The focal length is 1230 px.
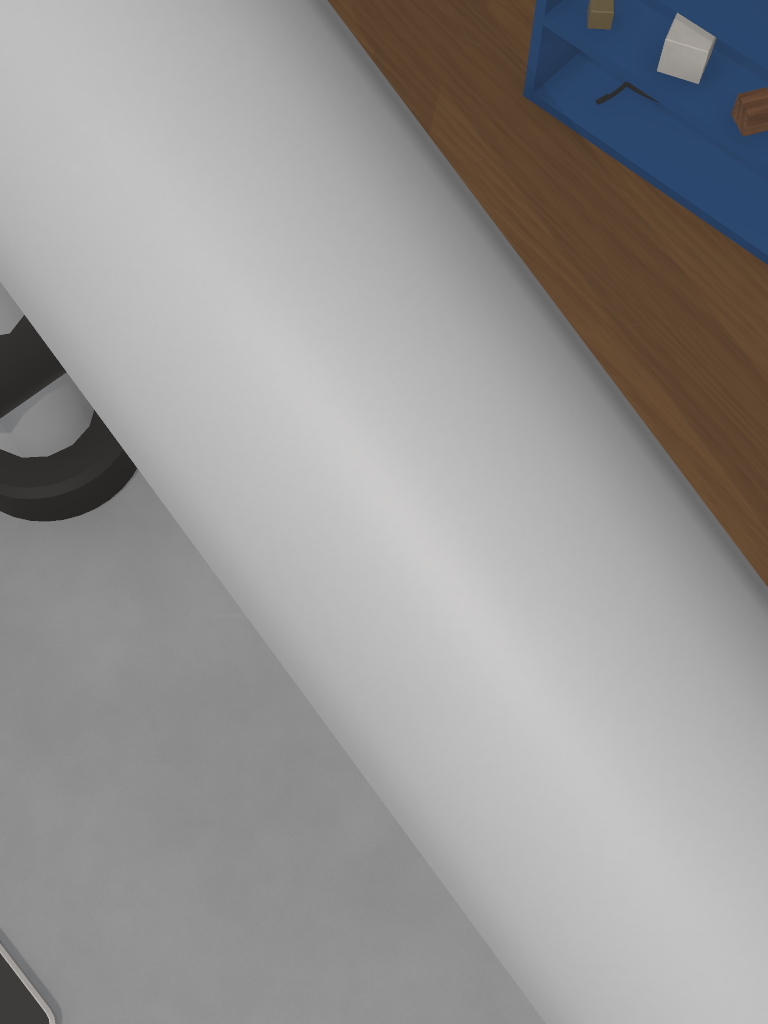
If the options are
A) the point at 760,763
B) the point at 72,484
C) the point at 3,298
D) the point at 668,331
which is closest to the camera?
the point at 760,763

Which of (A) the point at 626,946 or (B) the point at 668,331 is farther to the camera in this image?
(B) the point at 668,331

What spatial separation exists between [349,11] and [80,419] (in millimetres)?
1399

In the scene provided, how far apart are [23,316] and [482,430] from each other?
401 mm

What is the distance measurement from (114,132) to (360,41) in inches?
69.21

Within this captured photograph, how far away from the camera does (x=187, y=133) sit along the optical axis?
0.133 metres

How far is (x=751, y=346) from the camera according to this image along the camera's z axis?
156.5 cm

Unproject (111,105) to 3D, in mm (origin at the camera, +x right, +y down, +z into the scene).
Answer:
(-30, -44, 134)

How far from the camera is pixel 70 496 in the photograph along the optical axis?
0.586 metres

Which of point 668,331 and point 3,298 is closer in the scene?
point 3,298

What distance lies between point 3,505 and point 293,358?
494 millimetres

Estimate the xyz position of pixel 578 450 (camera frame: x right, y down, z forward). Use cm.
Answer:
(2.2, -0.7, 13.7)

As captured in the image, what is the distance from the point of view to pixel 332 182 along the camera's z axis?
0.135 meters

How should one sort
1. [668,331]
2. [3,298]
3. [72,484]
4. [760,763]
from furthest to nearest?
[668,331] > [72,484] > [3,298] > [760,763]

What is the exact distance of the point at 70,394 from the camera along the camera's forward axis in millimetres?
560

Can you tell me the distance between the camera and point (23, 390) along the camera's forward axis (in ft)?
1.690

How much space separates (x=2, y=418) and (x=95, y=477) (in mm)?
55

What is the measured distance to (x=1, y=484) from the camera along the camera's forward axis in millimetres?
579

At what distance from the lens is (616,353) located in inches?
61.50

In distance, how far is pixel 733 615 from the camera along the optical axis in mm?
139

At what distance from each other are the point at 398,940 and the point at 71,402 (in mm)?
280

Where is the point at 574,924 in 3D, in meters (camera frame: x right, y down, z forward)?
(0.021, 0.045, 0.136)
